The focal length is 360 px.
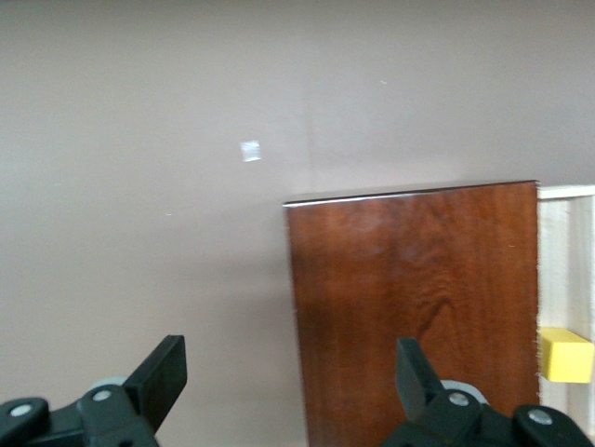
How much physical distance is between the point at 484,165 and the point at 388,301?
0.324m

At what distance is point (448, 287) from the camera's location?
37.1 centimetres

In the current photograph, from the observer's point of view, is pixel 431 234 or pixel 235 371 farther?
pixel 235 371

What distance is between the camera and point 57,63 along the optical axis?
21.74 inches

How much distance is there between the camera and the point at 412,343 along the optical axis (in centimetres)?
14.2

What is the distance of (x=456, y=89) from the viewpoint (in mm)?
549

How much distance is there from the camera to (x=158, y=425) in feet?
0.407

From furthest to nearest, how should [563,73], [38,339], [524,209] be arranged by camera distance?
[38,339]
[563,73]
[524,209]

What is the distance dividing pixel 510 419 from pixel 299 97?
0.522 m

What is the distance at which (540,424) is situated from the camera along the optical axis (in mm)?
91

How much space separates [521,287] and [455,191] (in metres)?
0.123

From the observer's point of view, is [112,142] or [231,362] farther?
[231,362]

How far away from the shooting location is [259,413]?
0.615 meters

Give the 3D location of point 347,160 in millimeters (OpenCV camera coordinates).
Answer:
(73, -104, 564)

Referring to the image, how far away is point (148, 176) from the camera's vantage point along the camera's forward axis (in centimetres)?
57.0

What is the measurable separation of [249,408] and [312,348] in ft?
1.019

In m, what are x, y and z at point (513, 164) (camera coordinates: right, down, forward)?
(0.334, -0.099, 0.560)

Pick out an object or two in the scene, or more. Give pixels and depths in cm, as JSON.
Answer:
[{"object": "block", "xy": [565, 356], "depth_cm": 41.6}]
